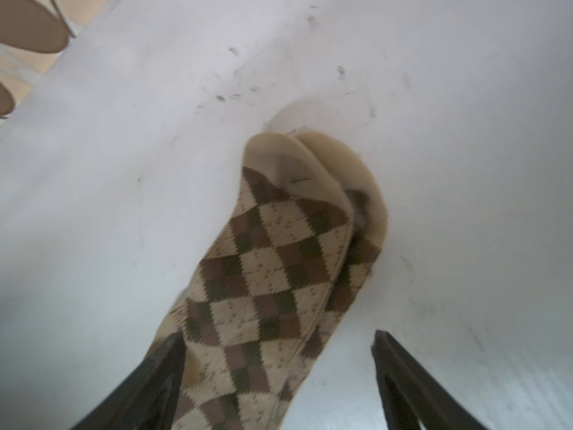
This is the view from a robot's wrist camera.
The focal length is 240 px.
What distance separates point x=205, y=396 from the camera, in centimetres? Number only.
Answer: 14.3
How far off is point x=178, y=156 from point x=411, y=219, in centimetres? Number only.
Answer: 17.1
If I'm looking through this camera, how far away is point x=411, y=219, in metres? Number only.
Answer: 0.129
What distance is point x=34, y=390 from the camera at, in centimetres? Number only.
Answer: 21.0
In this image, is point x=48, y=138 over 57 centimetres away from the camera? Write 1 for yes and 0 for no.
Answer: 0
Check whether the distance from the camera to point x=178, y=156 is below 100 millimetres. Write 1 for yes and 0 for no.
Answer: 0
